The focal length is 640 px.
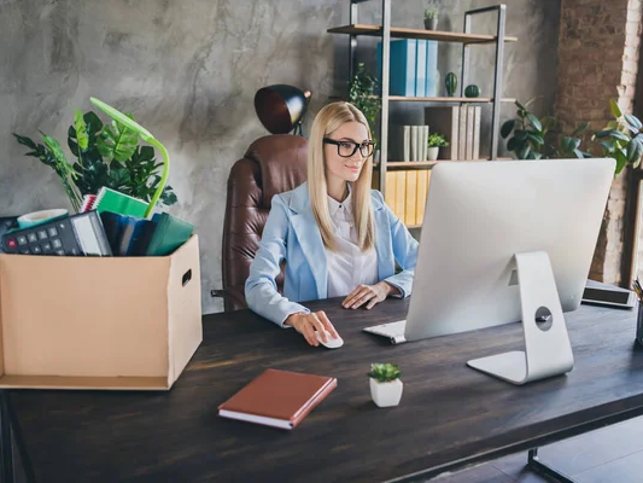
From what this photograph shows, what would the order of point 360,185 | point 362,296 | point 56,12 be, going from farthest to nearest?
point 56,12, point 360,185, point 362,296

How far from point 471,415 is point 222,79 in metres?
2.77

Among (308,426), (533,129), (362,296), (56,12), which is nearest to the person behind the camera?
(308,426)

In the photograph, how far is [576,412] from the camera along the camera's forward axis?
3.92 feet

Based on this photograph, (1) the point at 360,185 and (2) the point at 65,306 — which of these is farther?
(1) the point at 360,185

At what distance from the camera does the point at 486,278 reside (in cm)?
134

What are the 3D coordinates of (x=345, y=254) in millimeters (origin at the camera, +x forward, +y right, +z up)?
(2174, 82, -43)

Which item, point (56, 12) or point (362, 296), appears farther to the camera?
point (56, 12)

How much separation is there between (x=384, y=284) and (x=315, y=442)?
0.93 meters

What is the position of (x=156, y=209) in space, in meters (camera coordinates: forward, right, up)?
(3.35, -0.86, 0.17)

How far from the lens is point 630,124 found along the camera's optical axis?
404 cm

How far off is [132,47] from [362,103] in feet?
4.12

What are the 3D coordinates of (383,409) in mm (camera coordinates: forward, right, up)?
(1183, 114, -312)

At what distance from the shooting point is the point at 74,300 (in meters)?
1.22

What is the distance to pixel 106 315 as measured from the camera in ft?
4.05

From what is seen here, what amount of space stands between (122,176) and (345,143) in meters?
1.13

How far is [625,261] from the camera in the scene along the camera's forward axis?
14.6 feet

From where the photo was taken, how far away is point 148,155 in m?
2.83

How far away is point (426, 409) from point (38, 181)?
2.63 m

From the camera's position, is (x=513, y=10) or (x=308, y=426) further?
(x=513, y=10)

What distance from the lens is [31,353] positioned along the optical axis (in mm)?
1260

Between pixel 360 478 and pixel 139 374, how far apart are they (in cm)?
53

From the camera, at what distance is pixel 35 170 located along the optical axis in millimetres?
3175
